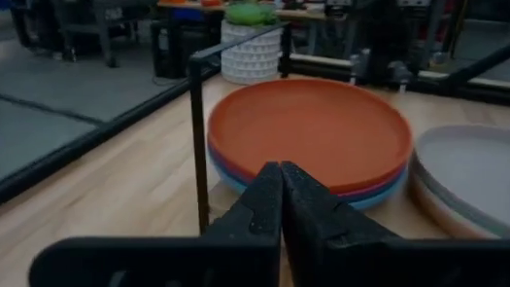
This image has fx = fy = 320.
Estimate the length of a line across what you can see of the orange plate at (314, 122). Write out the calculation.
Real size ≈ 18.1 cm
Opposite edges: (212, 113), (410, 151)
Size in the image = √((410 - 212)² + (151 - 113)²) = 202 px
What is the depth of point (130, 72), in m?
3.142
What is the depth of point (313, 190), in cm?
8.1
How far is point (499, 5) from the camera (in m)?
3.906
